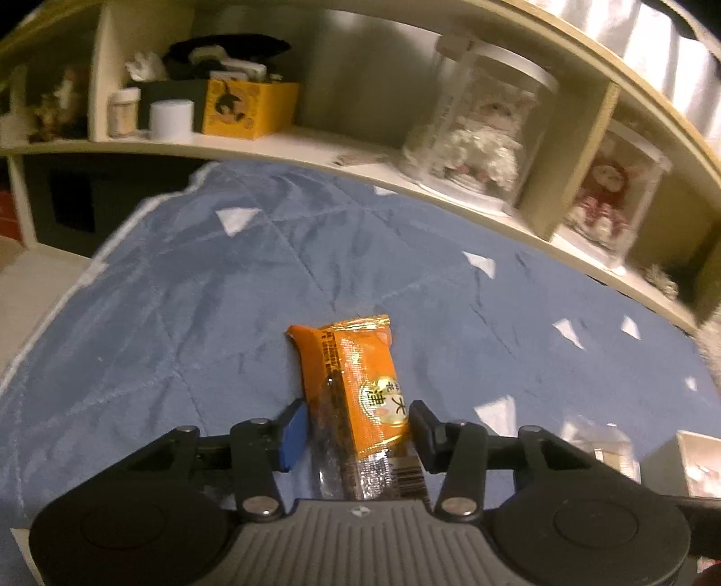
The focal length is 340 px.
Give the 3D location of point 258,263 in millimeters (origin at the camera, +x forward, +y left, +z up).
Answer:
(220, 69, 44)

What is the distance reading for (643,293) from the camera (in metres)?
0.420

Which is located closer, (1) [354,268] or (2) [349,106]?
(1) [354,268]

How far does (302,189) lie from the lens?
0.310 metres

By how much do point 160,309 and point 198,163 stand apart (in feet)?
1.080

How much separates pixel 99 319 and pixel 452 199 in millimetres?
398

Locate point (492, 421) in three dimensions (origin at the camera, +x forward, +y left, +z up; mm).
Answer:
(192, -82, -57)

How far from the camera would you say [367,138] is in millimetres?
581

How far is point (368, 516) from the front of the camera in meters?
0.059

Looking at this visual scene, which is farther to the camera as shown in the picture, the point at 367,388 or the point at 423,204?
the point at 423,204

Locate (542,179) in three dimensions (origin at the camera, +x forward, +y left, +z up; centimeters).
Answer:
(39.2, -25.9, 21.1)

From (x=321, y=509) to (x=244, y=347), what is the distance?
0.427ft

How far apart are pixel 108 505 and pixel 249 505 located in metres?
0.032

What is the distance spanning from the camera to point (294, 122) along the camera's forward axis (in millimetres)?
569

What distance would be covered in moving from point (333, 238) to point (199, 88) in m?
0.367

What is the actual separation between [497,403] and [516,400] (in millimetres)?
19

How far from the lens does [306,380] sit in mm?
166

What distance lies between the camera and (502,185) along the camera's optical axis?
0.394m

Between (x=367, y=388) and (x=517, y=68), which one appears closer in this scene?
(x=367, y=388)

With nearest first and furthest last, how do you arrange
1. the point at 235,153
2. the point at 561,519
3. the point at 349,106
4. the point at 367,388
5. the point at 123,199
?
the point at 561,519 → the point at 367,388 → the point at 235,153 → the point at 123,199 → the point at 349,106

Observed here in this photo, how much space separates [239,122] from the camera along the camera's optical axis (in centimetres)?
39.7

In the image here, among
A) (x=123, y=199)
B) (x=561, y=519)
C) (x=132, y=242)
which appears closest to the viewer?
(x=561, y=519)

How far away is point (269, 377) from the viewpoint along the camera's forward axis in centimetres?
16.9
